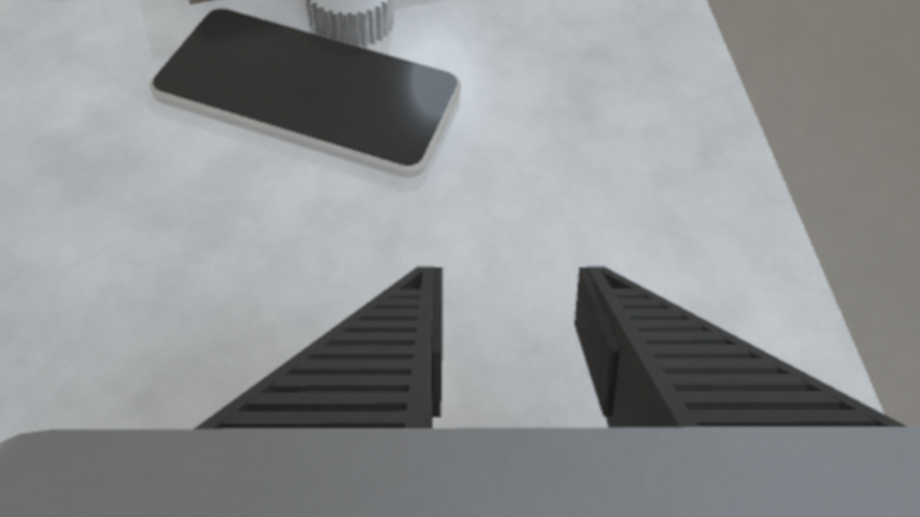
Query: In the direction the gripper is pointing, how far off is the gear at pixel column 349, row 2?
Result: 24.5 centimeters
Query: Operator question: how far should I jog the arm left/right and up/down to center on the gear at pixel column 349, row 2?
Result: left 6.7 centimeters and up 4.2 centimeters
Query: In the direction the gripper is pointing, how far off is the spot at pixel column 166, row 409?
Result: 7.6 centimeters
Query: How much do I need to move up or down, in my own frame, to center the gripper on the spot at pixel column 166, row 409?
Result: down 9.2 centimeters
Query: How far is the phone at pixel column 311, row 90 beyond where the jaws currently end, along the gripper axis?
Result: 20.9 centimeters
